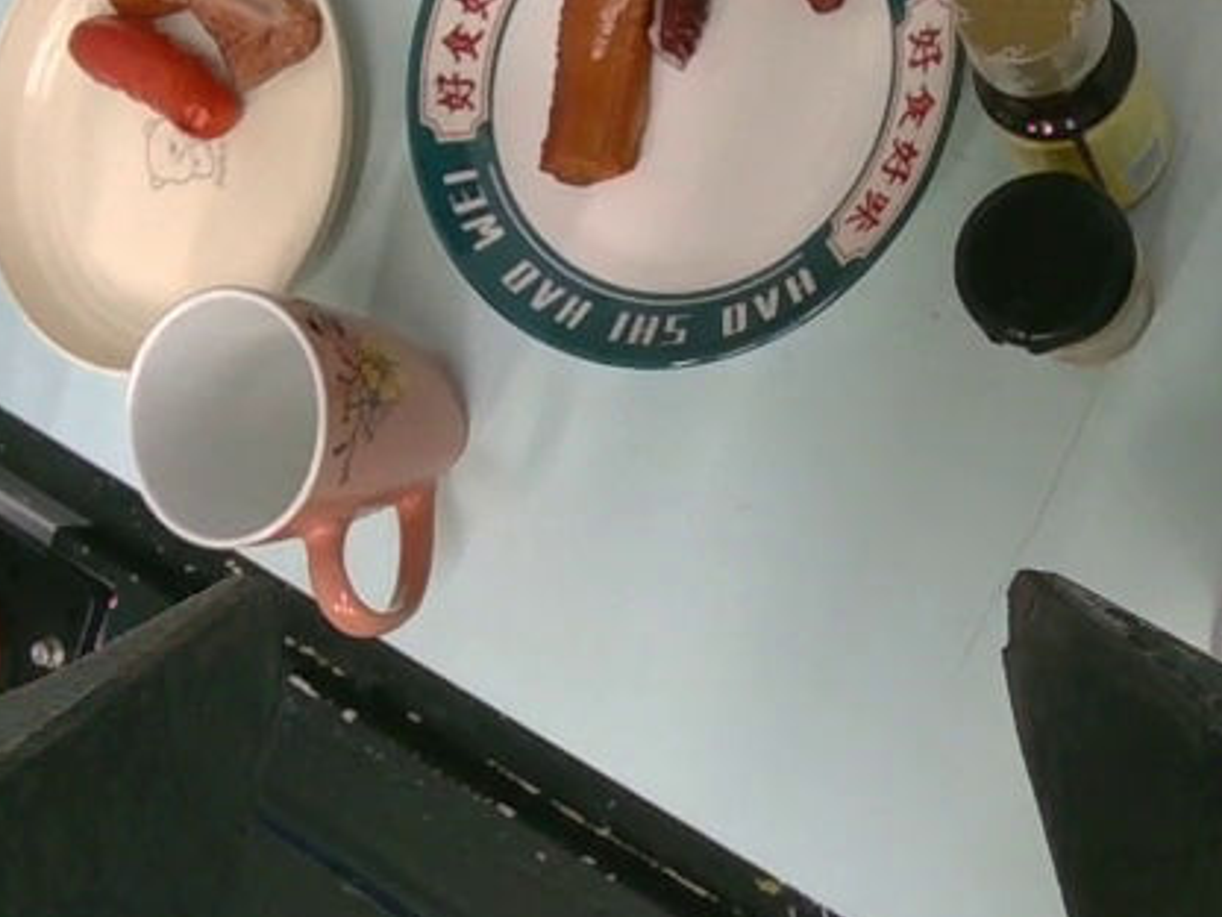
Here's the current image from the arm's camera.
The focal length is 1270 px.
When pixel columns are numbered from the right, which object has the smaller column index, the mug or the dark-lidded jar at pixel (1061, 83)? -> the dark-lidded jar
If the mug were turned to face the dark-lidded jar, would it be facing to the left or right in the photo? -> right
